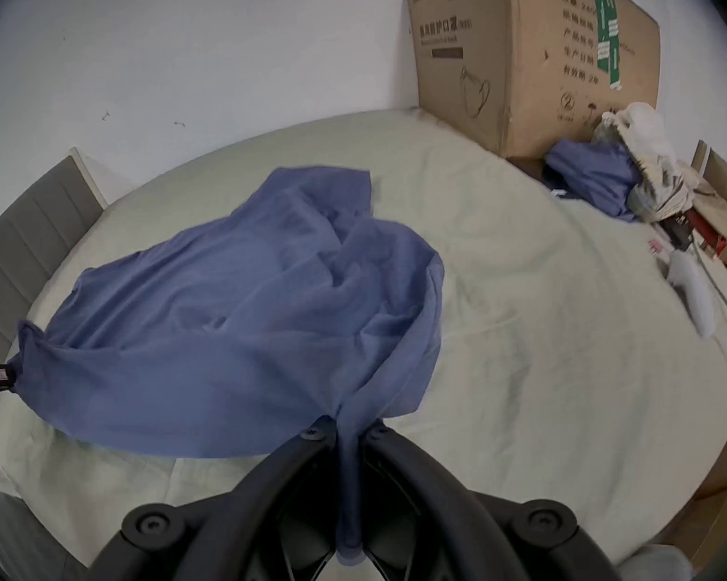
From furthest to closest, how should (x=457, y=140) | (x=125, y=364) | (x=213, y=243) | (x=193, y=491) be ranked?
(x=457, y=140) → (x=213, y=243) → (x=125, y=364) → (x=193, y=491)

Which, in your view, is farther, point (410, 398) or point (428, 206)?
point (428, 206)

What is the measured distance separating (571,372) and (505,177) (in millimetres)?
341

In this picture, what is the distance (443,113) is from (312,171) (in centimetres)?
56.9

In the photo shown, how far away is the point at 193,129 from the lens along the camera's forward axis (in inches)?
30.94

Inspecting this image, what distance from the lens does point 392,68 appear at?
75.8cm

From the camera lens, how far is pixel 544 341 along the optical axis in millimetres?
192

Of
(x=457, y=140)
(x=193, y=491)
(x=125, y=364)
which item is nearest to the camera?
(x=193, y=491)

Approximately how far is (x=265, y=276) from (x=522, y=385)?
0.260 m

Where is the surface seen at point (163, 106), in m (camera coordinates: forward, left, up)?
(0.675, 0.766, 0.735)

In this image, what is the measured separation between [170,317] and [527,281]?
0.381 metres

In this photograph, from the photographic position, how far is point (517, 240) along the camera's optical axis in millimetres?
276

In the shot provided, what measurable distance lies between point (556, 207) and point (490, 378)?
30.5cm

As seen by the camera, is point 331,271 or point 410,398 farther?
point 331,271

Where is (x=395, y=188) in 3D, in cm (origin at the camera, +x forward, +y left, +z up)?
(38.0, -4.9, 15.4)

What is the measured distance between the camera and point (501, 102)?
15.50 inches

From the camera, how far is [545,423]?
149 millimetres

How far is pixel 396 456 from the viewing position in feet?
0.232

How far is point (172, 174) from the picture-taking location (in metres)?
0.770

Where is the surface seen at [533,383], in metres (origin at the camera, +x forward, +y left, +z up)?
(0.171, -0.133, -0.070)

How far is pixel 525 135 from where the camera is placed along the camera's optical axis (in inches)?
16.38

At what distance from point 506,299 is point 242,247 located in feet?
0.985

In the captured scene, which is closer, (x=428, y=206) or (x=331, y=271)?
(x=331, y=271)
